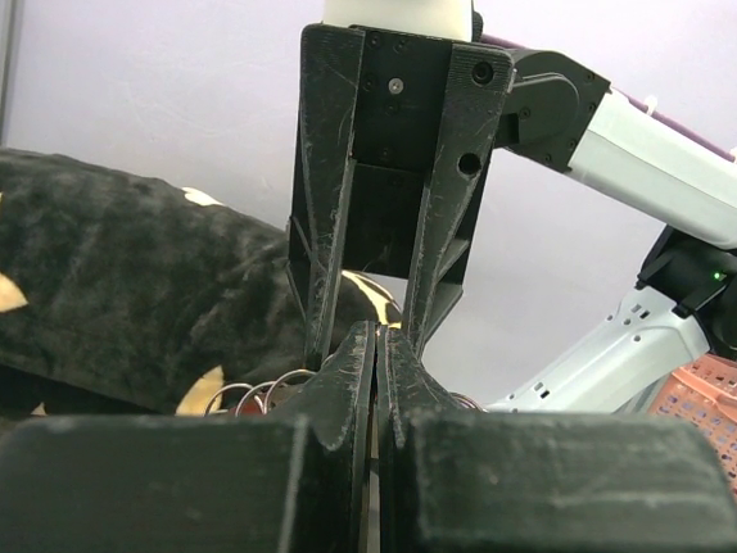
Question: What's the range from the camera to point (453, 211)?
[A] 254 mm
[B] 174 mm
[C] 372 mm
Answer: B

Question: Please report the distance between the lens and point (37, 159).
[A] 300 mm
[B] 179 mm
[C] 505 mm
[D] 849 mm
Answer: C

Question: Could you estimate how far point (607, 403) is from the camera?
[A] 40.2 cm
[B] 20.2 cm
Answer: A

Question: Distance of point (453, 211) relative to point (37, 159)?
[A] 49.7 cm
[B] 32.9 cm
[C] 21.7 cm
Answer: A

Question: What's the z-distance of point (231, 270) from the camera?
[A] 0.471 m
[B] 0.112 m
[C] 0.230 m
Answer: A

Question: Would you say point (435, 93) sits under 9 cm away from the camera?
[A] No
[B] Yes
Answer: A

